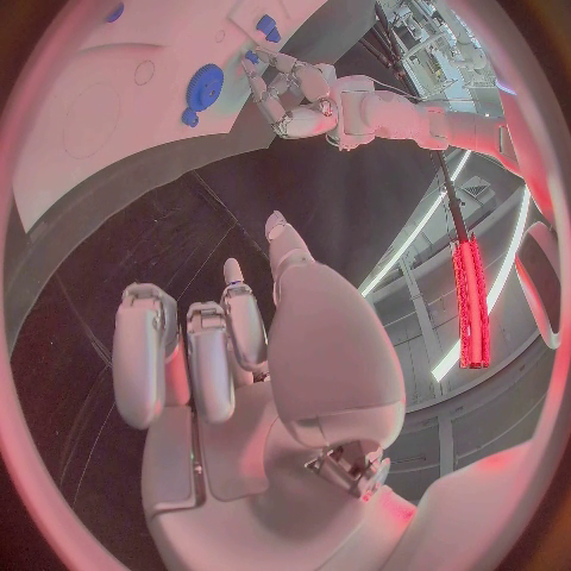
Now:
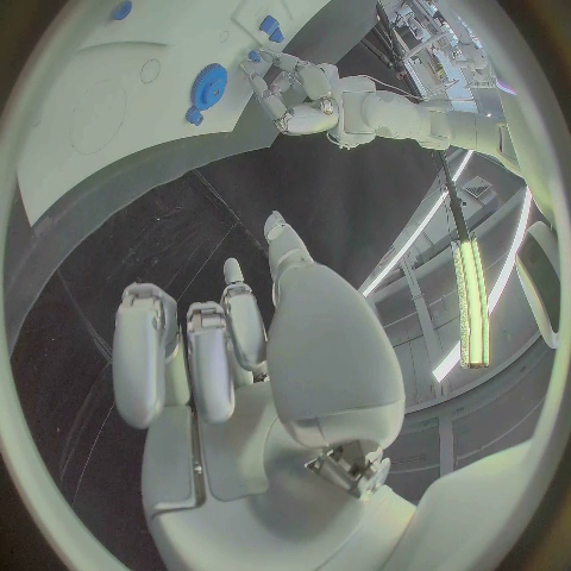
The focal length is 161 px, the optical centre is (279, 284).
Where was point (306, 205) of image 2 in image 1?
[304, 205]
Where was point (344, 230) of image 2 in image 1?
[342, 230]
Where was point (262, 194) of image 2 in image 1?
[260, 195]
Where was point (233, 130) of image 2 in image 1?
[230, 131]
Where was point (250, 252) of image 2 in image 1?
[249, 253]
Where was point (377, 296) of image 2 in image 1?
[376, 296]
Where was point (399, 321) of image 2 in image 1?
[397, 321]
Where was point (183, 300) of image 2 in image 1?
[183, 300]
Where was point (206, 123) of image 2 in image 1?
[202, 124]
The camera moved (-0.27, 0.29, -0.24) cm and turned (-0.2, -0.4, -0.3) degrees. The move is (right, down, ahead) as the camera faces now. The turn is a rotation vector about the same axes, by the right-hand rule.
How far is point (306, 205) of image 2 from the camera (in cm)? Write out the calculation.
Match in image 1: (304, 205)
Lens distortion: too large to triangulate
Depth ≈ 91.6 cm
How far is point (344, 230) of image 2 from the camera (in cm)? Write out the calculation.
Match in image 1: (342, 230)
Lens distortion: too large to triangulate
Depth ≈ 98.7 cm
